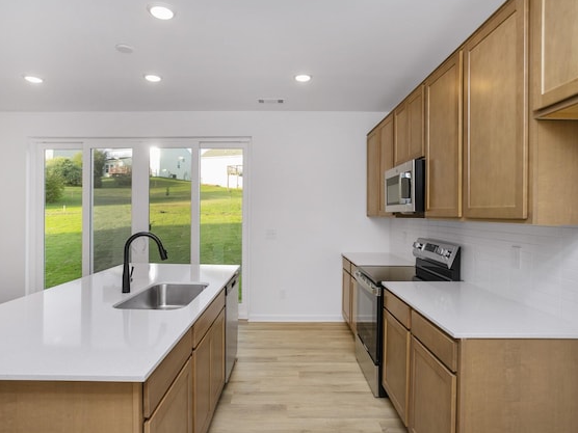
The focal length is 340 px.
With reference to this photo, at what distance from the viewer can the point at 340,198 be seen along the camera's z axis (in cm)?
424

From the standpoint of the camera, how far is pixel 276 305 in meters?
4.23

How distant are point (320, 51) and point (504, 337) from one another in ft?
7.27

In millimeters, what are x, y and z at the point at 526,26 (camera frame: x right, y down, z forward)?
(964, -772, 1391)

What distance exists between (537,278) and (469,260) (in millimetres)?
668

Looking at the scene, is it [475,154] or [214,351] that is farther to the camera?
[214,351]

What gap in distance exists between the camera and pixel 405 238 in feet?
12.3

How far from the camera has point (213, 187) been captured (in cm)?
432

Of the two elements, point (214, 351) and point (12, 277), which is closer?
point (214, 351)

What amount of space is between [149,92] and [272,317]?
2894mm

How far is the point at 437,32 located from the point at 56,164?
449 cm

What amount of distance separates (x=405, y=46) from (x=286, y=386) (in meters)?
2.72

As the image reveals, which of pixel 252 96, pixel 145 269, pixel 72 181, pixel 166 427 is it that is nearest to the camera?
pixel 166 427

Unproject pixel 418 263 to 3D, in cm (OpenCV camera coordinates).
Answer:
(116, 42, 307)

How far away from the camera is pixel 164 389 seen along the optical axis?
1286 mm

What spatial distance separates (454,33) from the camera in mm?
2319

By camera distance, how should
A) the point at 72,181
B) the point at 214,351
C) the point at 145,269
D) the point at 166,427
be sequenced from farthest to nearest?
the point at 72,181 → the point at 145,269 → the point at 214,351 → the point at 166,427

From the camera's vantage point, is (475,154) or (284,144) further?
(284,144)

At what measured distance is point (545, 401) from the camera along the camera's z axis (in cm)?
142

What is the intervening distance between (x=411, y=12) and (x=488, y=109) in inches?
33.8

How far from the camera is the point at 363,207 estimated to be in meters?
4.24

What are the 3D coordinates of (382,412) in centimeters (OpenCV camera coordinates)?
(63, 133, 231)

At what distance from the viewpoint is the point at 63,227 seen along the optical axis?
4336mm
